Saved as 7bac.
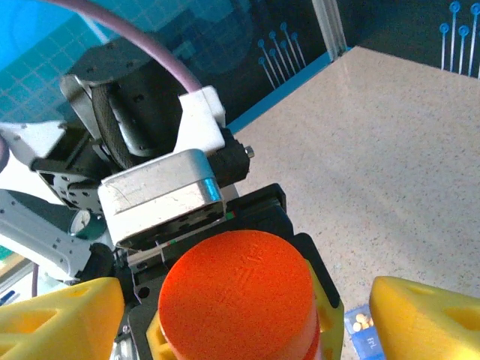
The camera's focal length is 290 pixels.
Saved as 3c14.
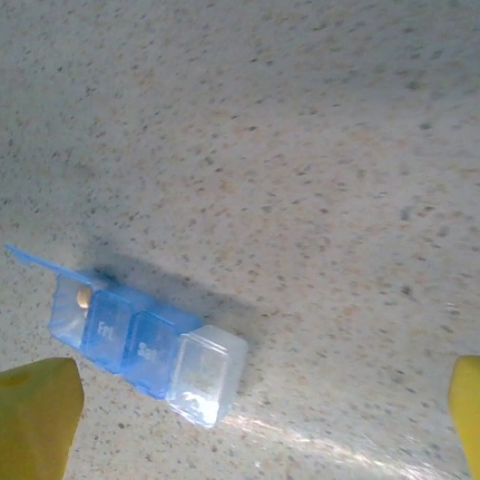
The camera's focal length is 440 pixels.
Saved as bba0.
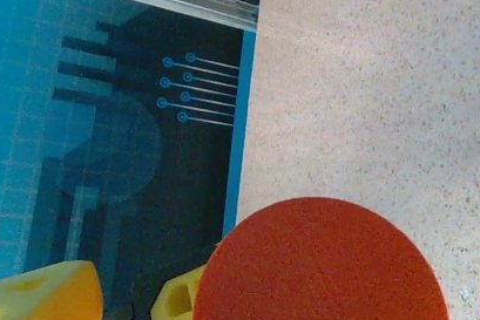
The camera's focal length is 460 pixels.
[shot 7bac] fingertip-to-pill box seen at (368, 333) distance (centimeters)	33.6
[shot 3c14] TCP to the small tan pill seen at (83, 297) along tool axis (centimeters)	13.2
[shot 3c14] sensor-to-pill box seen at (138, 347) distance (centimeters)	21.4
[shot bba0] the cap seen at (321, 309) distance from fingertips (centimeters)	0.7
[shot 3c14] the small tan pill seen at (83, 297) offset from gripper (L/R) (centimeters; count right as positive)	-10.1
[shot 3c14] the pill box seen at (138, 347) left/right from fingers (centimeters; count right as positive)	-6.0
